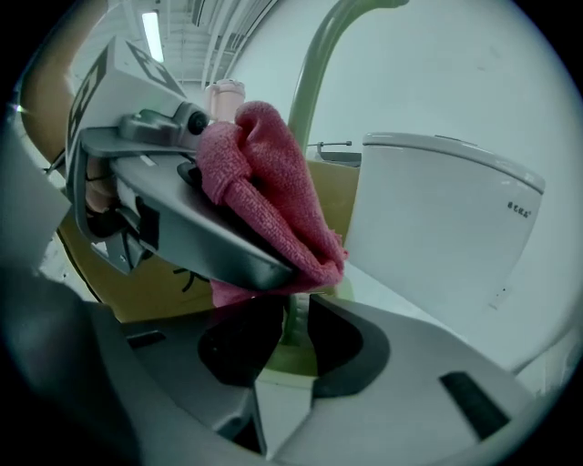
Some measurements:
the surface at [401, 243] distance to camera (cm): 23.2
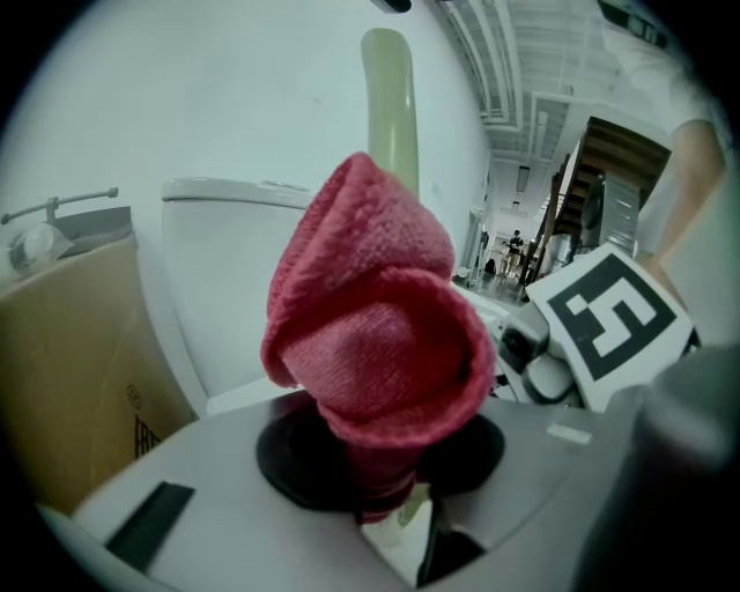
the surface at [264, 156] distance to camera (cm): 33.7
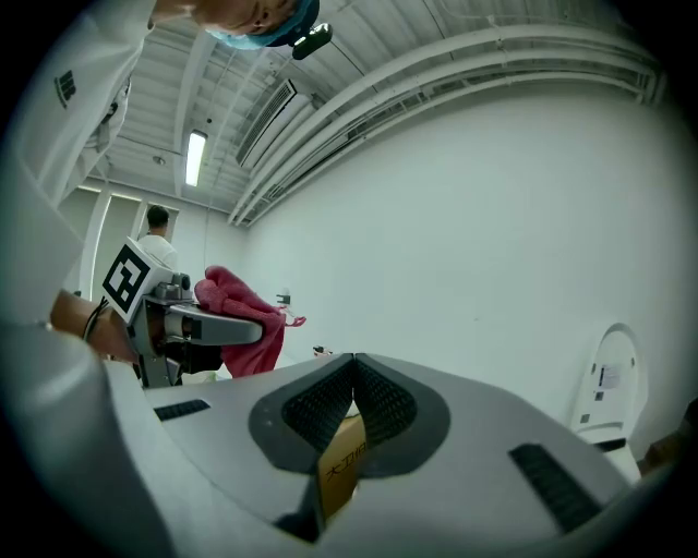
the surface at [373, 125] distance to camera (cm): 122.9
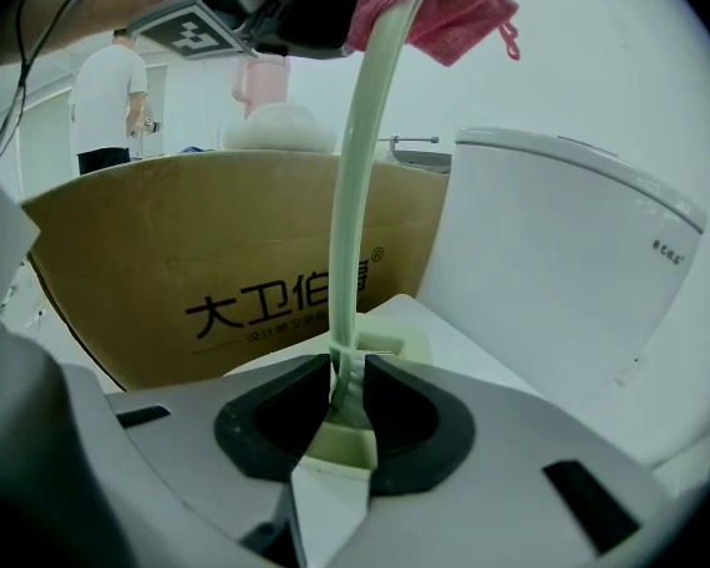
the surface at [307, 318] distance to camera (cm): 37.3
